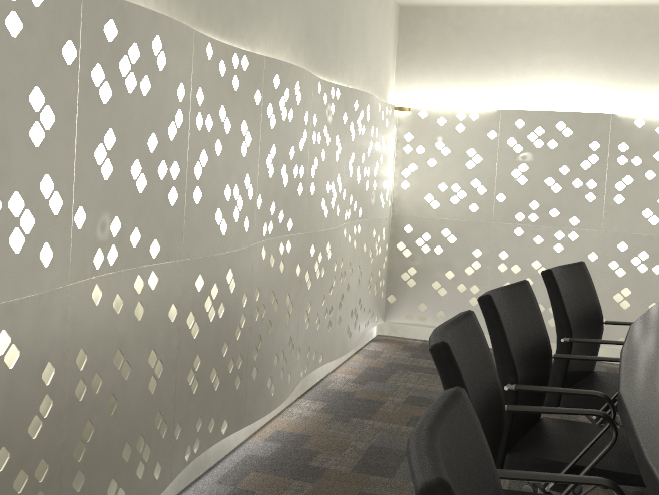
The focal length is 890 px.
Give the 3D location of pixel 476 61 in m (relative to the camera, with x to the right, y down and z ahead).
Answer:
(0.87, -1.11, 5.31)

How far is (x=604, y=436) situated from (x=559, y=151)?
293 centimetres

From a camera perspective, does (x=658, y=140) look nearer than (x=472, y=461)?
No

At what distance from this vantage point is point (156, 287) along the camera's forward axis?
94.2 inches

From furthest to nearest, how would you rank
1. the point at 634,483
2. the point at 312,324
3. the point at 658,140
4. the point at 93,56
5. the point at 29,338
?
1. the point at 658,140
2. the point at 312,324
3. the point at 634,483
4. the point at 93,56
5. the point at 29,338

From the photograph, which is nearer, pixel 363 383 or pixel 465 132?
pixel 363 383

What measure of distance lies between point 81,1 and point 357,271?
294 cm

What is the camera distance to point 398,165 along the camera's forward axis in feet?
17.5

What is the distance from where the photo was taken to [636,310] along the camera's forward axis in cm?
506

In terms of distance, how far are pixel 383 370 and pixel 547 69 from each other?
2.01m

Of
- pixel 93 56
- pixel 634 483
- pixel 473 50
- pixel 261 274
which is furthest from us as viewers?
pixel 473 50

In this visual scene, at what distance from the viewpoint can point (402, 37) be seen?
5.41 m

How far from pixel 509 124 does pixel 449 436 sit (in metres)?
4.21

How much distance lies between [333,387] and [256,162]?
61.0 inches

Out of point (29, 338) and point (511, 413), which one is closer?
point (29, 338)

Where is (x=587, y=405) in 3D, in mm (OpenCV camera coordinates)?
(809, 495, 2889)

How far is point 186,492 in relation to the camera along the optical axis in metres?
2.80

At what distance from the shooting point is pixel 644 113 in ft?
16.7

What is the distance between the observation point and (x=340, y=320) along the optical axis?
182 inches

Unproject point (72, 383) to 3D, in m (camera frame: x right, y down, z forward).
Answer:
(-0.58, 0.31, 1.99)

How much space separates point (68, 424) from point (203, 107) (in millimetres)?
1018

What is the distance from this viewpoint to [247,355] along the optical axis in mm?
3120

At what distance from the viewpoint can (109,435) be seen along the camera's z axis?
2.18 m
